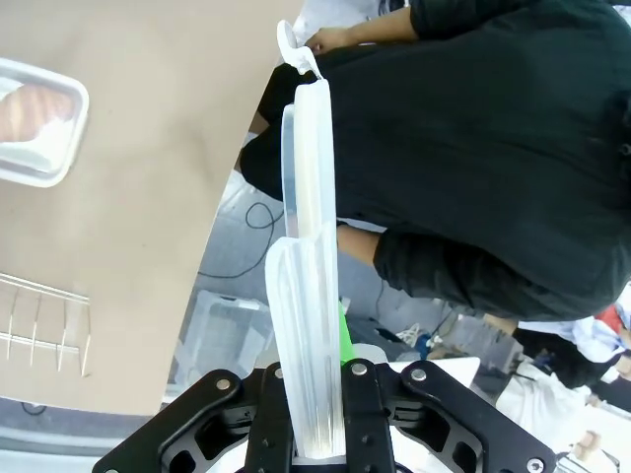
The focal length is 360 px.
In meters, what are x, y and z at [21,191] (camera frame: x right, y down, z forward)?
(-0.388, -0.070, 0.357)

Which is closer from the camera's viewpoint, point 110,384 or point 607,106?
point 607,106

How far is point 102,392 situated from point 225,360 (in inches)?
46.62

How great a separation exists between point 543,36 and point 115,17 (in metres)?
0.543

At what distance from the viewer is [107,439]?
137.7 centimetres

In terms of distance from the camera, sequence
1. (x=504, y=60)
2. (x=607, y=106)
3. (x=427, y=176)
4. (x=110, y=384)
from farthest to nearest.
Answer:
1. (x=110, y=384)
2. (x=427, y=176)
3. (x=504, y=60)
4. (x=607, y=106)

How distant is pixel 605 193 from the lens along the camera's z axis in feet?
0.968

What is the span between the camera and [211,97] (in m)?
0.490

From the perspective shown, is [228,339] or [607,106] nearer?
[607,106]

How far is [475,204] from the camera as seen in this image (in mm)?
399

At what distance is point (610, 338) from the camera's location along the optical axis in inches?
59.18

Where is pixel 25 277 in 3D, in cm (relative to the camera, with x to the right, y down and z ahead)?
(-40.5, 4.6, 38.4)

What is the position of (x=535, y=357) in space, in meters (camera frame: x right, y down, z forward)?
(1.426, 0.726, 1.938)

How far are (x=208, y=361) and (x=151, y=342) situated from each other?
3.747 feet

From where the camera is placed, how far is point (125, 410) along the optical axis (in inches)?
20.54

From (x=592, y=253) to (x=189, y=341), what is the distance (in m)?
1.497

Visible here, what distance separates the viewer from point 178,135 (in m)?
0.477

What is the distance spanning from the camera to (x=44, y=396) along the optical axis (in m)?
0.423

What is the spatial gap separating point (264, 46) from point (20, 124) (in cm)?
38.3

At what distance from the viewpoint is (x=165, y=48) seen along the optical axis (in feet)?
1.397

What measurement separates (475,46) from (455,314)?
2.857 m

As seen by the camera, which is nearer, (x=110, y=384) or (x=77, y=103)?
(x=77, y=103)

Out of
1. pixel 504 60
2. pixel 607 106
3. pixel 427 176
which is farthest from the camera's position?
pixel 427 176
